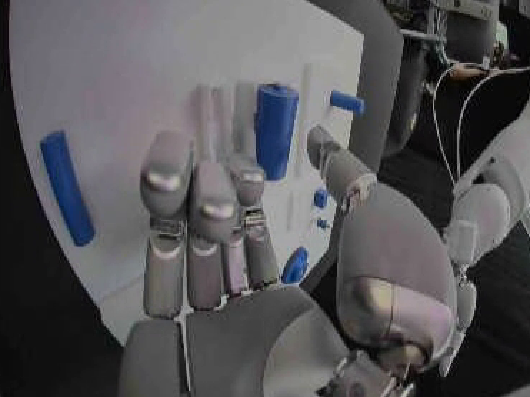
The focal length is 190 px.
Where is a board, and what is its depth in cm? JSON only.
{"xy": [160, 34], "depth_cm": 8.3}
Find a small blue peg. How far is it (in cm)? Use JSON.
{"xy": [345, 100], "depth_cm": 21.1}
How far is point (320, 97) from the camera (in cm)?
21.1
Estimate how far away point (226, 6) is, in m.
0.103
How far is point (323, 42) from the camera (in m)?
0.187
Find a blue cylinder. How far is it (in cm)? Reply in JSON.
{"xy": [275, 127], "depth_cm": 13.5}
